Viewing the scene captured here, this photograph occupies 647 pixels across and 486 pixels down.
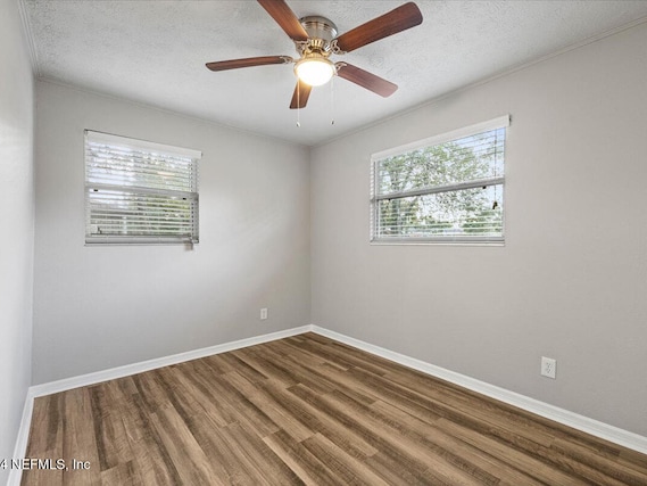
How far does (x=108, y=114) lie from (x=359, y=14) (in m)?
2.36

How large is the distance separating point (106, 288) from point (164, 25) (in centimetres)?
216

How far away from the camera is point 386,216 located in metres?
3.43

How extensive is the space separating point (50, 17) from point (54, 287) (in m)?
1.92

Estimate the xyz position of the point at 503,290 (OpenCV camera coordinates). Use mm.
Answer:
(1390, 369, 2440)

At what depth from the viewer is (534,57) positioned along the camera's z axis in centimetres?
222

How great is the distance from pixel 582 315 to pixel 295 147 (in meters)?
3.45

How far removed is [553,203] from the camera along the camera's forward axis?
2.19 meters

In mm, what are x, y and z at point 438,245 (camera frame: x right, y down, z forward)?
(1043, 20, 2874)

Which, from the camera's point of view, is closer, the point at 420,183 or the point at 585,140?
the point at 585,140

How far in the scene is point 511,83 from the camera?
239cm

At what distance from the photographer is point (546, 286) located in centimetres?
221

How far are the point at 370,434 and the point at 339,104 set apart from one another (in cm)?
270

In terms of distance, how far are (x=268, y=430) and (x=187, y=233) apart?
211cm

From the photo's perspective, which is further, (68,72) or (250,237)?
(250,237)

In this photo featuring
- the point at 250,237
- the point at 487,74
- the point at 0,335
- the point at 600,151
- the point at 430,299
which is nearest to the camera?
the point at 0,335

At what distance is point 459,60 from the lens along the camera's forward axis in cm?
227

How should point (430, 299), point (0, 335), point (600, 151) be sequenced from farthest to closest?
point (430, 299)
point (600, 151)
point (0, 335)

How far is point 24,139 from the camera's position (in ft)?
6.30

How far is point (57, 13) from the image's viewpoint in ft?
6.07

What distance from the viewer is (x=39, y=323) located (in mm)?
2557

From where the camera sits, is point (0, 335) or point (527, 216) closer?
point (0, 335)

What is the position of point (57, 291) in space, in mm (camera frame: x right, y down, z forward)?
(-2165, 398, 2630)
